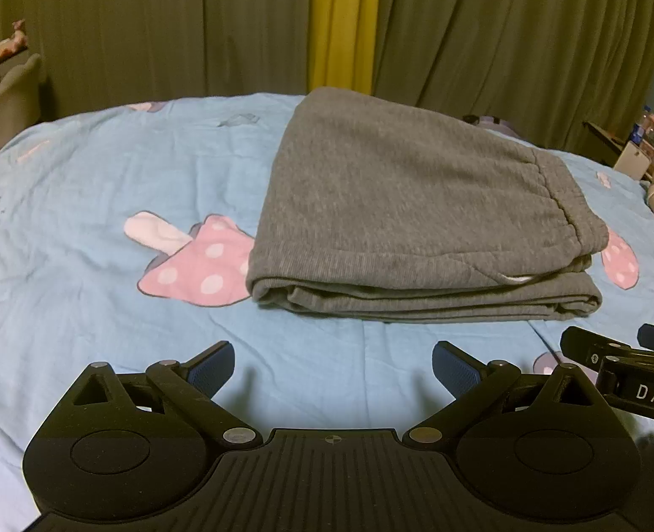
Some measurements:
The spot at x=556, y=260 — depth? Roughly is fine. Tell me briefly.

0.20 metres from the camera.

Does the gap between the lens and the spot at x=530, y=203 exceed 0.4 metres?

Nope

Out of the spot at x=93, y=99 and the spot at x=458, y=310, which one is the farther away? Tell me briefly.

The spot at x=93, y=99 is farther.

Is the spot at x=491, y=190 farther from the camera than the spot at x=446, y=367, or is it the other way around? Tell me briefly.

That's the spot at x=491, y=190.

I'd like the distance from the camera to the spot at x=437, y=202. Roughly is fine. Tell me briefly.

I'd estimate 0.25 metres.

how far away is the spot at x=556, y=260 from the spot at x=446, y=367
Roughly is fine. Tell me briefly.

0.16 metres

